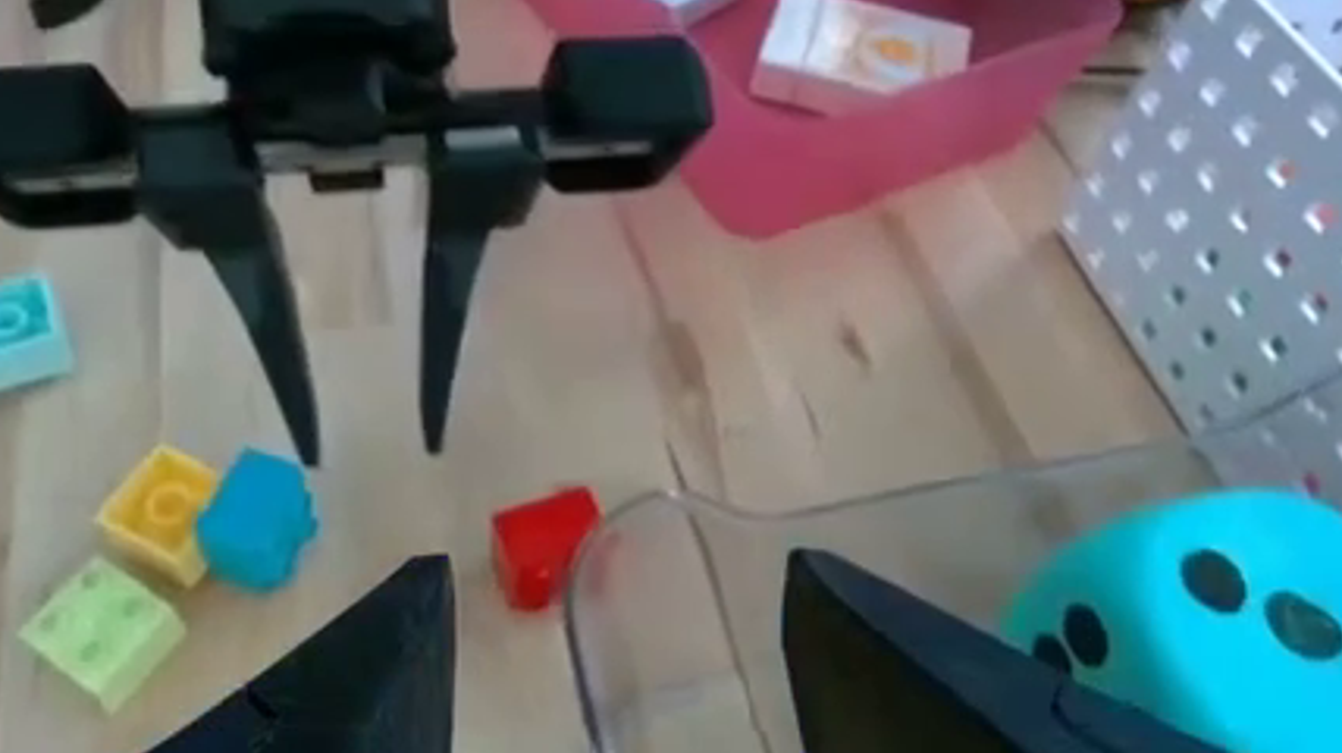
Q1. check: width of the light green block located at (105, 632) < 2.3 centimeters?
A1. no

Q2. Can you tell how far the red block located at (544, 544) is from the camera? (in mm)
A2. Roughly 304 millimeters.

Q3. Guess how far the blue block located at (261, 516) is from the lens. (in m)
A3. Roughly 0.304 meters from the viewpoint.

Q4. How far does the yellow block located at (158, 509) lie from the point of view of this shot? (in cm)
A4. Roughly 31.5 centimeters from the viewpoint.

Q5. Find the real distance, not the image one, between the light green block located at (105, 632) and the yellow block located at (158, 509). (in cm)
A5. They're about 4.1 centimeters apart.

